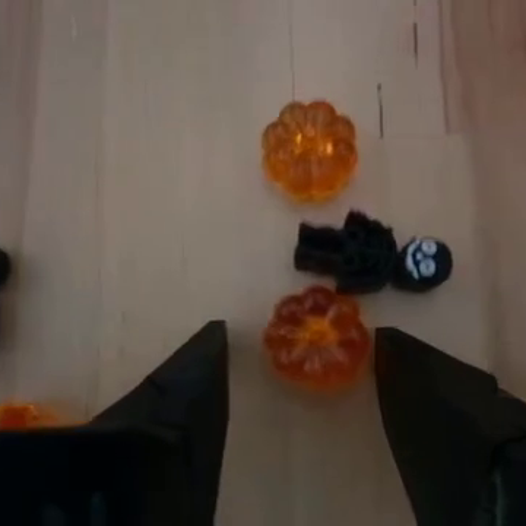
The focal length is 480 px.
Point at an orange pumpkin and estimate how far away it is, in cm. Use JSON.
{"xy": [317, 339], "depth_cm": 10.8}
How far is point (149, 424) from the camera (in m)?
0.06
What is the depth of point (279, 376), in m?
0.11
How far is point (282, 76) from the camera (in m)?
0.12
